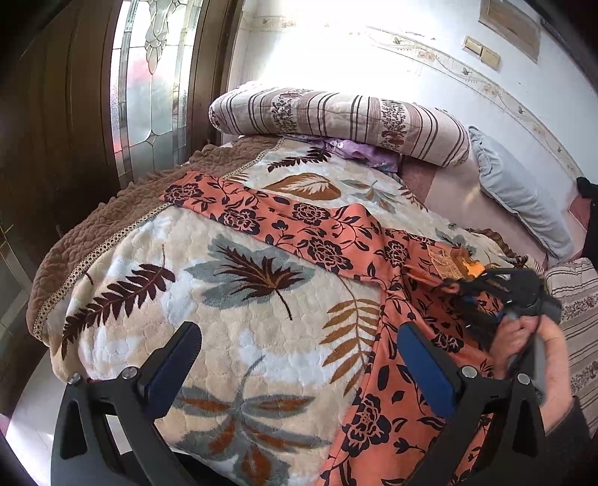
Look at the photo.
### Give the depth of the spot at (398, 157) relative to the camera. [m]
Roughly 0.591 m from the viewpoint.

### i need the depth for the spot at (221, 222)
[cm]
Around 34.1 cm.

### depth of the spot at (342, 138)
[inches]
Somewhere near 21.7 in.

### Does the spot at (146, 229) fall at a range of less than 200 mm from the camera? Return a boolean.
False

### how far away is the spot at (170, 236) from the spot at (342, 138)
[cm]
I'd say 49.1 cm.

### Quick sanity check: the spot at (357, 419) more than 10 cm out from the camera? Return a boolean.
True

